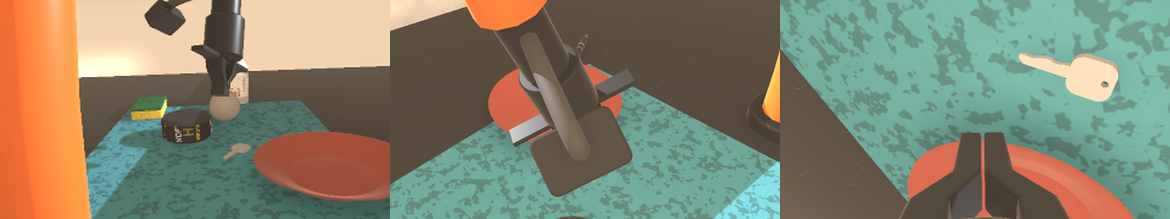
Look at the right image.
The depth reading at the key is 21 cm.
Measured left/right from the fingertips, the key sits 5 cm right.
